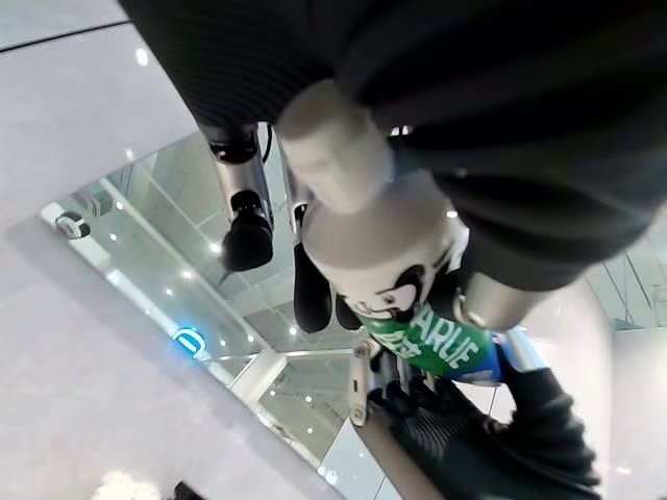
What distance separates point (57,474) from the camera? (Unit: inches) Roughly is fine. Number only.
15
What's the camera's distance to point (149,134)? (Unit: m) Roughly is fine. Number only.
0.55
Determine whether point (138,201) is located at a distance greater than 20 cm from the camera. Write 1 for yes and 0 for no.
1
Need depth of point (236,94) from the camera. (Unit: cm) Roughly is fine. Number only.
7
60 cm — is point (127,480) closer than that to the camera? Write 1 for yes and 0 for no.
1
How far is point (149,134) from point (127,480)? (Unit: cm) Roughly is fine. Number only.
52
